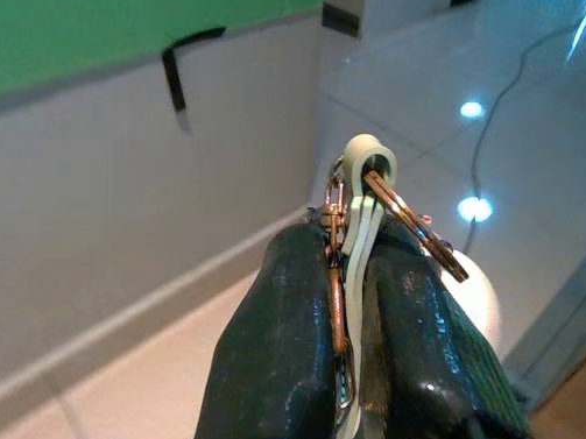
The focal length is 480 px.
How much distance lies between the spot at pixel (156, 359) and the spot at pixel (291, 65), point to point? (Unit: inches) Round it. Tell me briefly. From the spot at pixel (156, 359) to the spot at pixel (291, 65) it is 23in.
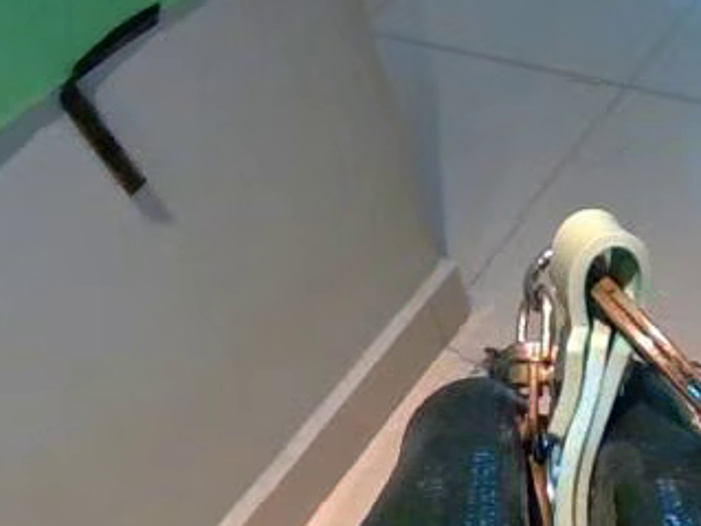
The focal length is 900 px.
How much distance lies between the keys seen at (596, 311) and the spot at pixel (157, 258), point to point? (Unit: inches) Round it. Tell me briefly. From the keys seen at (596, 311) to the spot at pixel (157, 258) it is 26in.
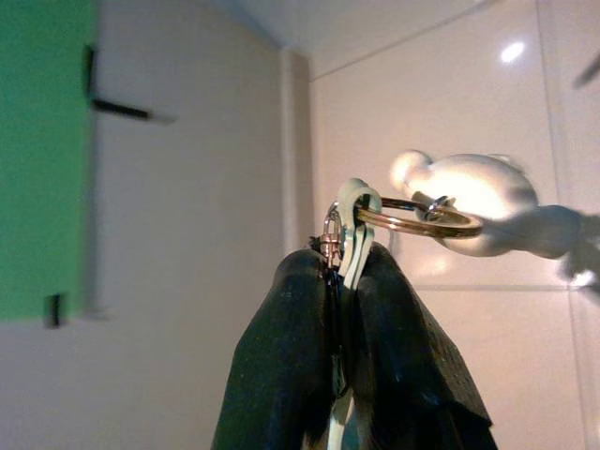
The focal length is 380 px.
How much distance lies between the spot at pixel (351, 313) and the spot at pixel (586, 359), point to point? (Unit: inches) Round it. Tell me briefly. From the spot at pixel (351, 313) to the spot at pixel (586, 359) it is 29in.
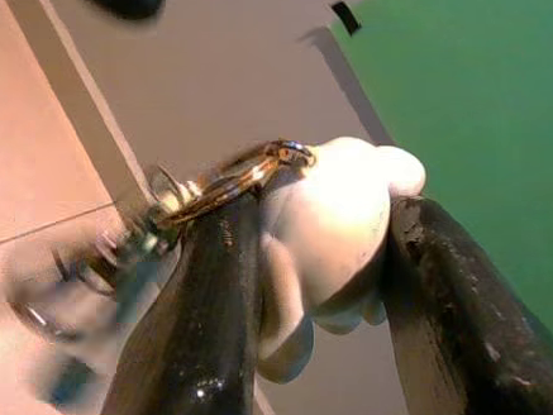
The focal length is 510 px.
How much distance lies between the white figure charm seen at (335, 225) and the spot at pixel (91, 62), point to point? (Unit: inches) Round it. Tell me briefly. From the white figure charm seen at (335, 225) to the spot at pixel (91, 62) it is 38in.
